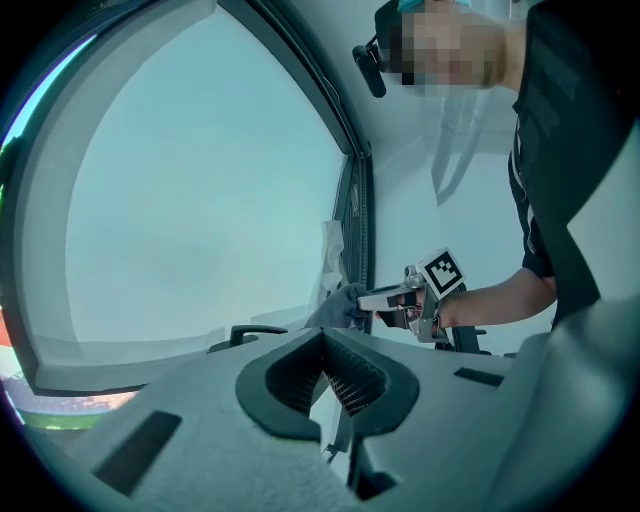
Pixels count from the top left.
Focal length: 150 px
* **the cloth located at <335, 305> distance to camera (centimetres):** 26.8
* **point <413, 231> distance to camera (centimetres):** 53.1
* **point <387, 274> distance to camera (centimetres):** 56.3
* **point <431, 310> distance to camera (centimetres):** 19.7
